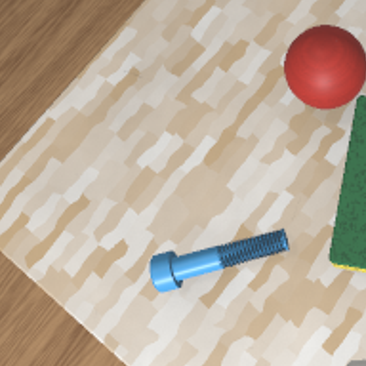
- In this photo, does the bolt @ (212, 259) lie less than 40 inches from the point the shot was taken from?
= yes
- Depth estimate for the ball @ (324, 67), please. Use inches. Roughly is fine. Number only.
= 14
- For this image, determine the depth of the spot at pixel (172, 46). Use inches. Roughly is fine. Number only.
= 18
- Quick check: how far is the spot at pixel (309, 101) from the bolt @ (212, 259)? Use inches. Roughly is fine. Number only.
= 5
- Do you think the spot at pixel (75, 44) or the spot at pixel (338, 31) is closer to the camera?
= spot at pixel (338, 31)
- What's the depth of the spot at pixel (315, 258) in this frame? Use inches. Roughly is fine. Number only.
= 15
